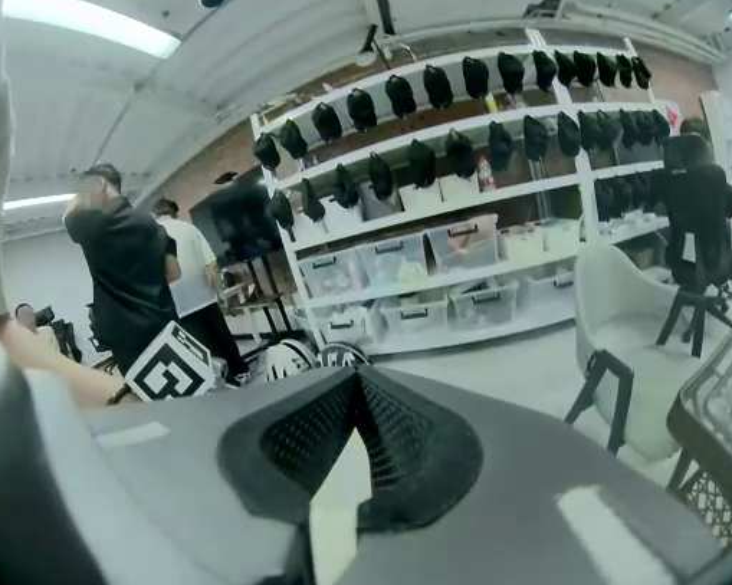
Of the point at (250, 335) and the point at (519, 315), is the latter farther from the camera? True or false?
false
the point at (180, 112) vs the point at (483, 168), which is further away
the point at (180, 112)
Give the depth of the point at (532, 194) relative to the camera.
approximately 1.39 m
Distance of the point at (243, 341) from camera < 6 m? True or false?
true
How far is the point at (189, 167) from me, looking through this camera?
approximately 2.03 m
what's the real distance the point at (519, 315) to the point at (189, 167)
approximately 3.79 m
